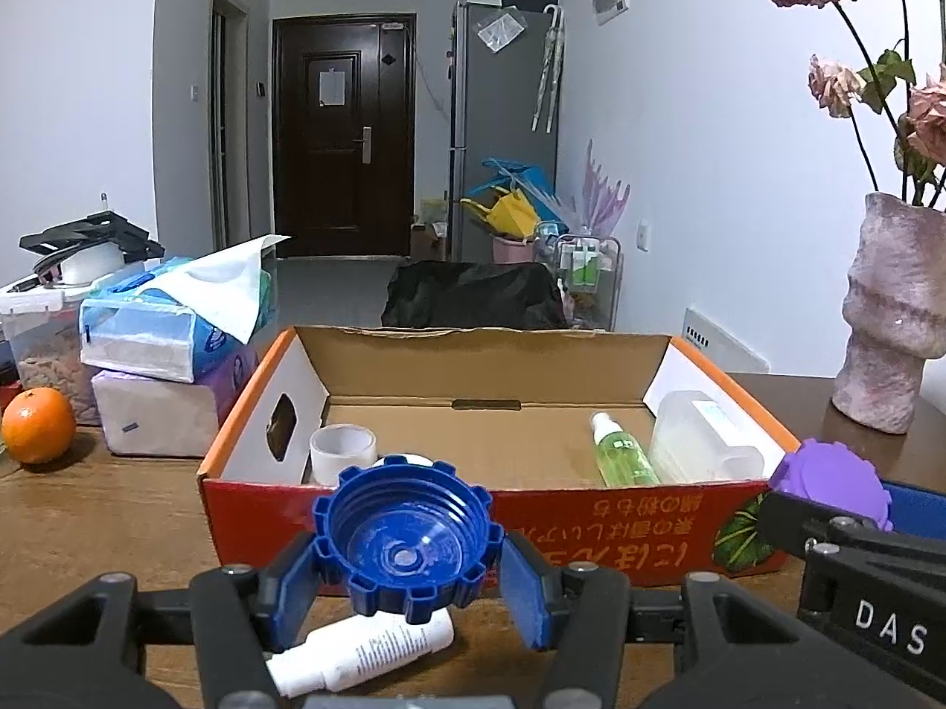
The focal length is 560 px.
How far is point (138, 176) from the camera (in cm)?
225.9
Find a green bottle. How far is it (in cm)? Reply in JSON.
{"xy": [618, 458], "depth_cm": 34.6}
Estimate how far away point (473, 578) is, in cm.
14.4
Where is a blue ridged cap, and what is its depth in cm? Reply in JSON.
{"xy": [408, 542], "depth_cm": 16.2}
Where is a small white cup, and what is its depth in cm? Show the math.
Pixel: (343, 447)
Endpoints: (310, 457), (376, 453)
Apparent size = √((376 − 310)² + (457 − 453)²) = 66 px
Real size ≈ 4.3 cm
Depth = focal length × real size ÷ apparent size = 560 × 4.3 ÷ 66 = 36.5 cm
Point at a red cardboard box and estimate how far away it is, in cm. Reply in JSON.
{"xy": [601, 542], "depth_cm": 25.7}
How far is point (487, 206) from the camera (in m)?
2.635
